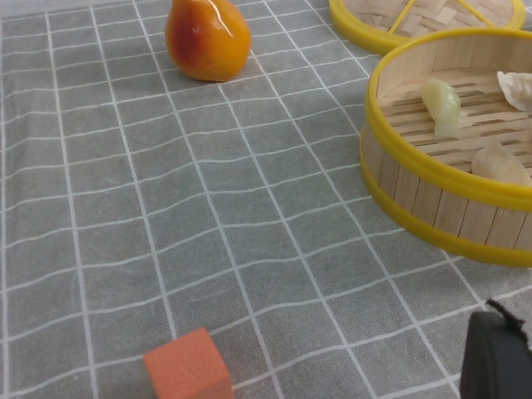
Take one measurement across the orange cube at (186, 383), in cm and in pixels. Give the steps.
Actual size ≈ 3.6 cm
Edges: (158, 397), (226, 366)
Size in the image = sqrt((226 - 158)^2 + (397 - 366)^2) = 75 px
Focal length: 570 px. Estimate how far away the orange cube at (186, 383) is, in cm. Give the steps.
Distance from the camera = focal length * actual size / size in the image = 570 * 3.6 / 75 = 27.4 cm
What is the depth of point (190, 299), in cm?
36.7
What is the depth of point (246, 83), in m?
0.55
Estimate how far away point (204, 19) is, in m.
0.50
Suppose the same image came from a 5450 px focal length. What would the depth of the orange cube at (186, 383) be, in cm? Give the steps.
Distance from the camera = focal length * actual size / size in the image = 5450 * 3.6 / 75 = 261.6 cm
